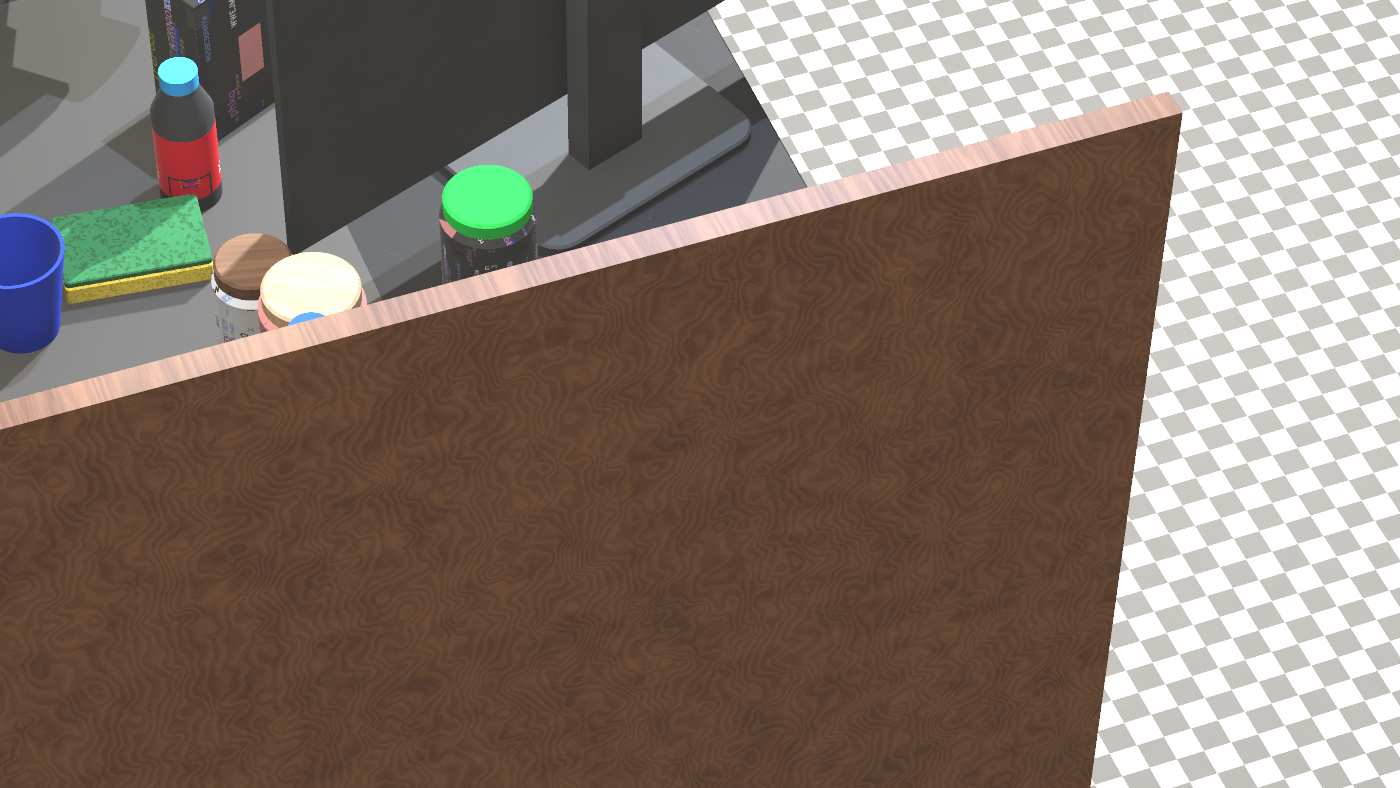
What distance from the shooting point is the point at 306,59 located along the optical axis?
9.769 feet

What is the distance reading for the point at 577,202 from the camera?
3.235 m

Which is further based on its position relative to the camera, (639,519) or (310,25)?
(310,25)

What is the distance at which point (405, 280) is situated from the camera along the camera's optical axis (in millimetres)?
3190

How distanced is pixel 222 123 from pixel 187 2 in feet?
0.447

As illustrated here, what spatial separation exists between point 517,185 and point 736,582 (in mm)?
480

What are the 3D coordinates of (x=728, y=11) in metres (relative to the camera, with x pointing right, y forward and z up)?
(0.033, 4.791, 0.443)

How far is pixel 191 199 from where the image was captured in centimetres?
321.1

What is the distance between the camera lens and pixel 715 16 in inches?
188.37

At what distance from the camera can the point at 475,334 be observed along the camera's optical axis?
7.958 feet

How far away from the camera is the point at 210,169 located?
10.535 feet

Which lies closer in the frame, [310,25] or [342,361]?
[342,361]

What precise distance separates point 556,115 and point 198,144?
29.7 cm

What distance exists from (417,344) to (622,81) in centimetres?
84.1

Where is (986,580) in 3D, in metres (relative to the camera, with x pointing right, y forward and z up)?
(0.193, 2.793, -0.126)

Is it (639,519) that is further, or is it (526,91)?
(526,91)

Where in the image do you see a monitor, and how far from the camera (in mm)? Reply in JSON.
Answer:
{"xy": [490, 104], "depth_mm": 3164}

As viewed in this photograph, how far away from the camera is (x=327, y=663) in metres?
2.594
